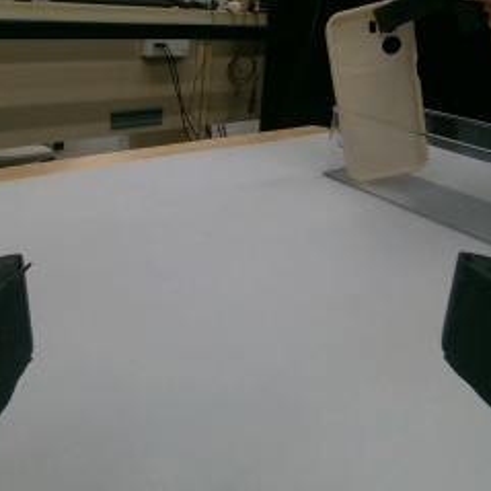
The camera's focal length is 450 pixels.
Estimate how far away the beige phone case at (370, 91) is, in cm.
44.5
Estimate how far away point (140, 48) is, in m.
1.508
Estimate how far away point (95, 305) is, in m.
0.267
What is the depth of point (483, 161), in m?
0.427
